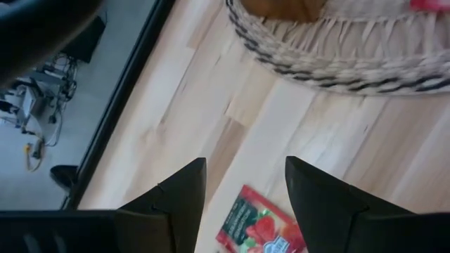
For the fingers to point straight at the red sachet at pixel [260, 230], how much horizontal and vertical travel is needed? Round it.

Right: 0.02 m / down: 0.11 m

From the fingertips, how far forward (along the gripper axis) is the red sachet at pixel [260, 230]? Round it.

0.07 m

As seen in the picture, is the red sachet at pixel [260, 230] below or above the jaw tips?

Below

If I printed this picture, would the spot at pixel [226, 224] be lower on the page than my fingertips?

Yes

